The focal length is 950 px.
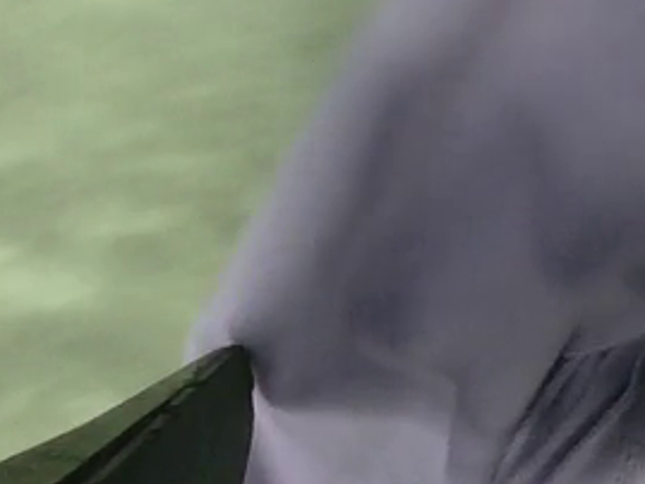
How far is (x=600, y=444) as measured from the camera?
0.143 metres

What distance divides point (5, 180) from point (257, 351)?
0.047 meters

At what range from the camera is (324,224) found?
0.141 meters

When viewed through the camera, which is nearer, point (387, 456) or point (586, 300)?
point (586, 300)

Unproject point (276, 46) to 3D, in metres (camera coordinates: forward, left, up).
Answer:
(0.130, 0.006, 0.026)

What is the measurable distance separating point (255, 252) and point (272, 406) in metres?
0.028

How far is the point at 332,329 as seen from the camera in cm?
14.9

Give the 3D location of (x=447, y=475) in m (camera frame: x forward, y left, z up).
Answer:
(0.154, -0.021, -0.039)

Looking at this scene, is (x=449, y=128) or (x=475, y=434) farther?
(x=475, y=434)

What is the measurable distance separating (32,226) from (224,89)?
0.147 feet

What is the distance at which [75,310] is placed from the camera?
170 mm

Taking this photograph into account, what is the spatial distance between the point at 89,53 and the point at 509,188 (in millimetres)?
61

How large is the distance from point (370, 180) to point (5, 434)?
0.102 meters

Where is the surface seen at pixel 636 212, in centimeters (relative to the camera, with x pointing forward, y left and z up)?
(12.1, -4.2, 0.4)

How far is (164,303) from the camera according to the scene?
16.4 centimetres

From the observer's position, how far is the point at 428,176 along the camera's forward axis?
5.18 inches

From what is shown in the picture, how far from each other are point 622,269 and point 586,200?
12 mm

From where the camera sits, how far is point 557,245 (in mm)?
128

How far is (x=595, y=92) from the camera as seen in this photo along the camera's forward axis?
11.7 cm

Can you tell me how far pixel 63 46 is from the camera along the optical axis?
0.457ft

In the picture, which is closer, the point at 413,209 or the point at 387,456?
the point at 413,209
